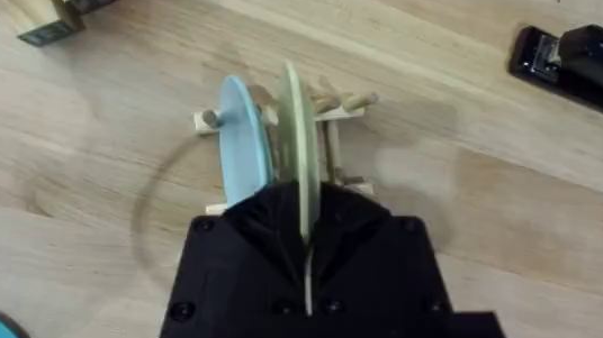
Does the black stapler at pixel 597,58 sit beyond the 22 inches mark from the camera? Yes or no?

No.

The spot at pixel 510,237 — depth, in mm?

357 millimetres.

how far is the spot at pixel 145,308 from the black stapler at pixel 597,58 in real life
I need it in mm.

378 millimetres.

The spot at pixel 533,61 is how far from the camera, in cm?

33.8 centimetres.

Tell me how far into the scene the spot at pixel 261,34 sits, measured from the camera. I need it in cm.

31.1 centimetres.

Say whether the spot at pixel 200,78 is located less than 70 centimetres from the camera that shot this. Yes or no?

Yes.

